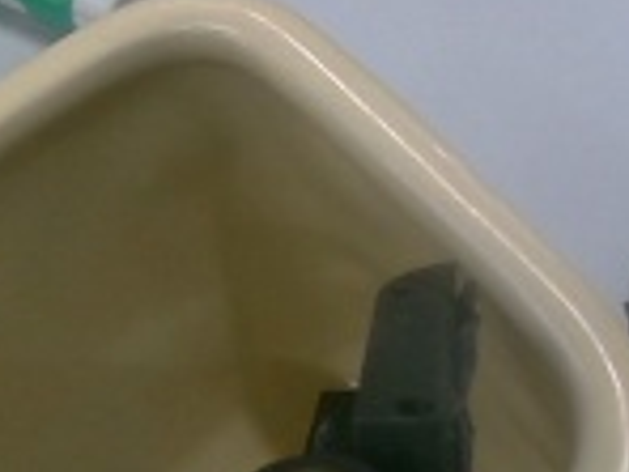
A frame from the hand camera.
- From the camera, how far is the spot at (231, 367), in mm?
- 166 mm.
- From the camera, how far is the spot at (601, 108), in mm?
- 258 mm.
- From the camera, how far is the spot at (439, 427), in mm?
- 72 mm.
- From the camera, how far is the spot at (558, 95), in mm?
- 263 mm.
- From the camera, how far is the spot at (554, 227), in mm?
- 240 mm.
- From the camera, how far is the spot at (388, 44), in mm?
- 286 mm.
